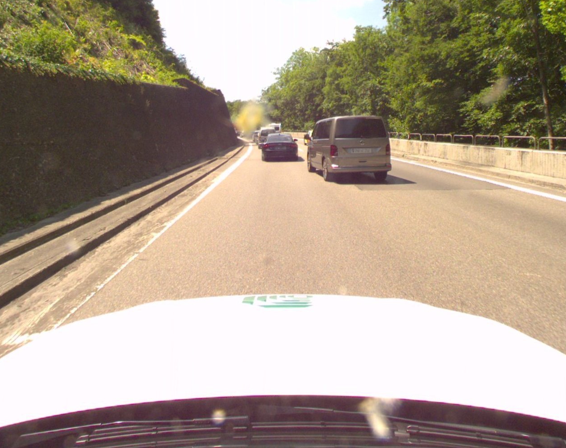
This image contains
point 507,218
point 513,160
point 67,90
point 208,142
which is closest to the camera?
point 507,218

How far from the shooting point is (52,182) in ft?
24.2

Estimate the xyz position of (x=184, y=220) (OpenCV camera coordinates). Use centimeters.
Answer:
(-170, -9, 763)

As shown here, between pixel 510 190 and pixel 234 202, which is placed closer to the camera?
pixel 234 202

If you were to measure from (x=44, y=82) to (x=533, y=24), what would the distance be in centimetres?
2077

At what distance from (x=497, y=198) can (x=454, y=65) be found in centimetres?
2348

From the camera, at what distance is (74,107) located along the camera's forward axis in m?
8.82

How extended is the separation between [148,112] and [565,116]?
18.7 m

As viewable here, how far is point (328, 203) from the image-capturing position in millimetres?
9192

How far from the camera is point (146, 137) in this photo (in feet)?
43.6

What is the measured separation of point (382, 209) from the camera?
27.5 feet

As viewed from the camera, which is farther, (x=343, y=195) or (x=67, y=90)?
(x=343, y=195)

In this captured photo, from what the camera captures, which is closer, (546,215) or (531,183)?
(546,215)

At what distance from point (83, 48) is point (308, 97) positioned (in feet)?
193

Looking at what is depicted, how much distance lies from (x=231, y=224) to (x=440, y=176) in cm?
891

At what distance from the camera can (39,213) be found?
6708 mm

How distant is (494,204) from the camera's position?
8985 millimetres

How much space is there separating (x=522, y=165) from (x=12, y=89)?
14.0 m

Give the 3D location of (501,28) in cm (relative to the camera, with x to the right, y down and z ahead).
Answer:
(1180, -1029, 2219)

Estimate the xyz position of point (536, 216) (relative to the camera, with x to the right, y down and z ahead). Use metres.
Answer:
(4.30, -0.17, 7.68)

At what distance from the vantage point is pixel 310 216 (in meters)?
7.82

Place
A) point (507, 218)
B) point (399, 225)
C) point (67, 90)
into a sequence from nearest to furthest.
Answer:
point (399, 225)
point (507, 218)
point (67, 90)

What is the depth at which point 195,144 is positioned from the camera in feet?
69.0
